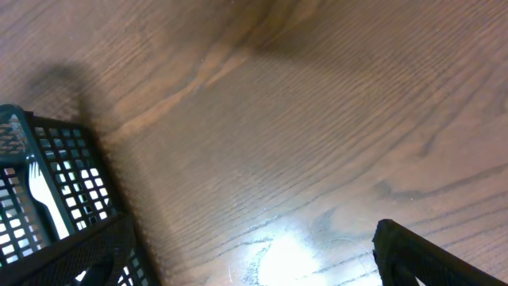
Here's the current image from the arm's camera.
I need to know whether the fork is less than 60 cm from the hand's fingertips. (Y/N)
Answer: Y
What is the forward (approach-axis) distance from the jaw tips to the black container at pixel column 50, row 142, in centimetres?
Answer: 15.0
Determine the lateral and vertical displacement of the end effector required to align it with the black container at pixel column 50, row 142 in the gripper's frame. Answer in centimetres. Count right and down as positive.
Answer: [-19.5, 3.2]
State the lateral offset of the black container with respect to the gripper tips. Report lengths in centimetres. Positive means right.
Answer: -19.5
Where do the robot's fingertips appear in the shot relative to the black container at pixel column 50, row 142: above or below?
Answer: below
